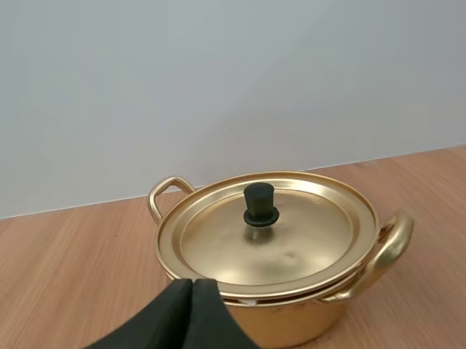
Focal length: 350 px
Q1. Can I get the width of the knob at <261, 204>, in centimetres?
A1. About 1.9 centimetres.

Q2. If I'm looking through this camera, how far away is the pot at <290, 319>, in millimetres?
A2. 219 millimetres, roughly.

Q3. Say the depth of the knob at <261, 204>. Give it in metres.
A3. Roughly 0.247 metres from the viewpoint.

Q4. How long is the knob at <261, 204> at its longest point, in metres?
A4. About 0.032 metres, I think.

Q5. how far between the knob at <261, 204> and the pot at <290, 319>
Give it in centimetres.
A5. About 7.9 centimetres apart.

